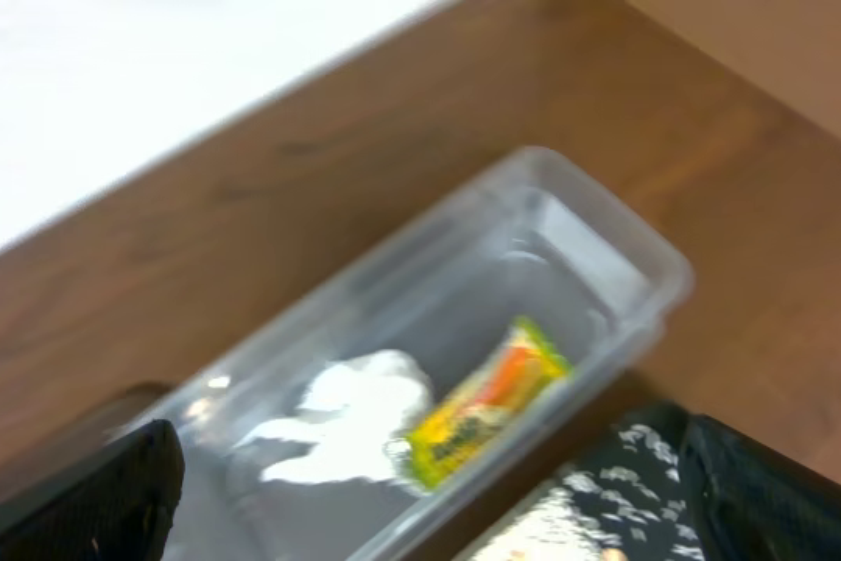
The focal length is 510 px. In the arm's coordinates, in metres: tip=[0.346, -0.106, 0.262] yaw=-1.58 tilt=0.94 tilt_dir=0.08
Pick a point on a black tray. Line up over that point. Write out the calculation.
Black tray: pixel (611, 483)
Where the gripper would land: (472, 530)
Error right in the picture ≈ 0.093 m
Error up in the picture ≈ 0.027 m
Picture right, in the arm's axes = (cos(yaw), sin(yaw)) = (cos(-1.58), sin(-1.58)) = (-0.009, -1.000)
Picture up, in the arm's axes = (-sin(yaw), cos(yaw)) = (1.000, -0.009)
Move = error right * picture right + error up * picture up = 0.093 * (-0.009, -1.000) + 0.027 * (1.000, -0.009) = (0.026, -0.093) m
New position = tip + move = (0.346, -0.106) + (0.026, -0.093) = (0.372, -0.199) m
Distance to move = sqrt(0.026^2 + (-0.093)^2) = 0.097 m
Lined up before the move (within 0.02 m)? 0.097 >= 0.02, so no
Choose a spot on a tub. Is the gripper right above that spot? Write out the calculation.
Tub: pixel (611, 234)
Where the gripper would land: (472, 530)
Error right in the picture ≈ 0.099 m
Error up in the picture ≈ 0.168 m
Picture right, in the arm's axes = (cos(yaw), sin(yaw)) = (cos(-1.58), sin(-1.58)) = (-0.009, -1.000)
Picture up, in the arm's axes = (-sin(yaw), cos(yaw)) = (1.000, -0.009)
Move = error right * picture right + error up * picture up = 0.099 * (-0.009, -1.000) + 0.168 * (1.000, -0.009) = (0.167, -0.101) m
New position = tip + move = (0.346, -0.106) + (0.167, -0.101) = (0.513, -0.207) m
Distance to move = sqrt(0.167^2 + (-0.101)^2) = 0.195 m
Lined up (within 0.02 m)? 0.195 >= 0.02, so no
